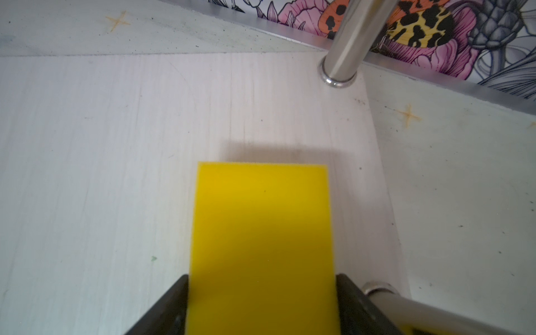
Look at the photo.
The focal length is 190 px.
For a straight-on approach to the yellow sponge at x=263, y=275, shift the end effector 1 millimeter to the right and 11 millimeters up.
From the viewpoint of this photo, the yellow sponge is 87 millimeters away.
